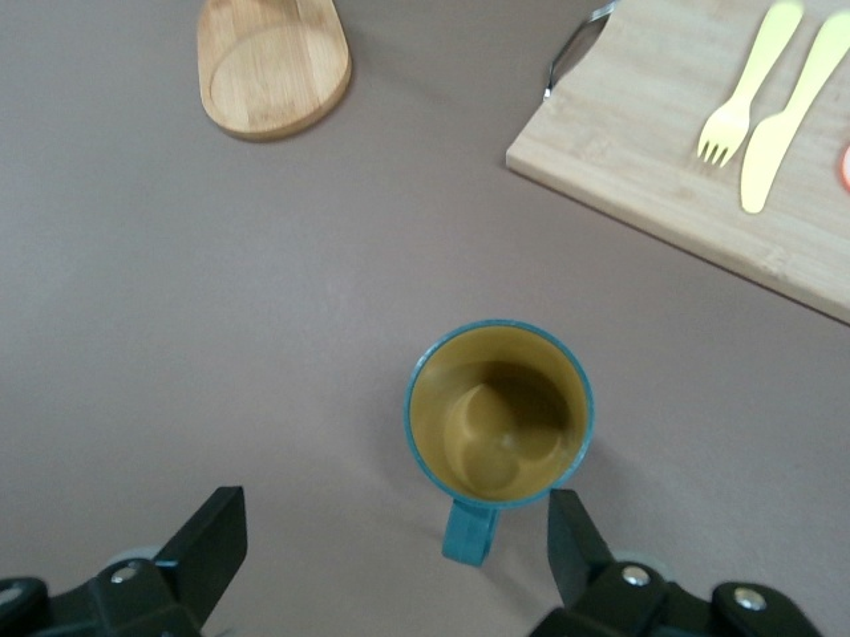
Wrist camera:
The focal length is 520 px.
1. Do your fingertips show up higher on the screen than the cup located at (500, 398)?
No.
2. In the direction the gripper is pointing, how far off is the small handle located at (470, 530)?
0.05 m along the approach axis.
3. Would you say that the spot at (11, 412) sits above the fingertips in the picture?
Yes.
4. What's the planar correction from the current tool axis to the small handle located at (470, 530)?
Move 0.03 m right and 0.03 m down.
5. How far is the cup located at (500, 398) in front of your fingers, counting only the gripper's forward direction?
Approximately 0.15 m.
